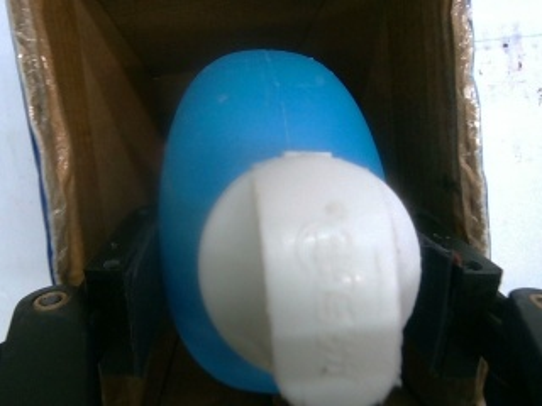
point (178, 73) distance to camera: 219mm
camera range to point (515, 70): 264mm
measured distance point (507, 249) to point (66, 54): 291mm
